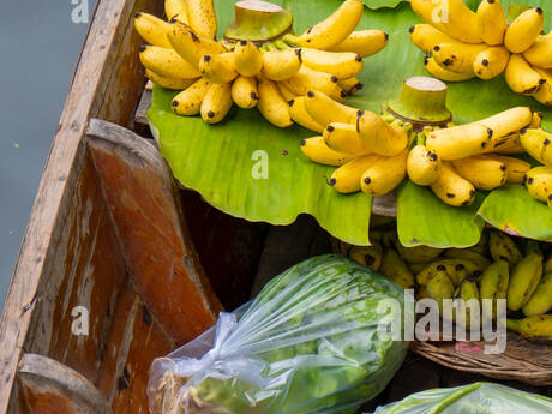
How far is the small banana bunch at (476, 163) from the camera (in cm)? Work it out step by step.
Edges: (408, 154), (533, 121)
Real span ≈ 32.2 cm
Span in pixels = √((533 − 408)² + (154 − 121)²) = 129 px
Focal length ≈ 1590 px
Depth = focal length × real span ÷ span in pixels = 1590 × 32.2 ÷ 129 = 396.9 cm
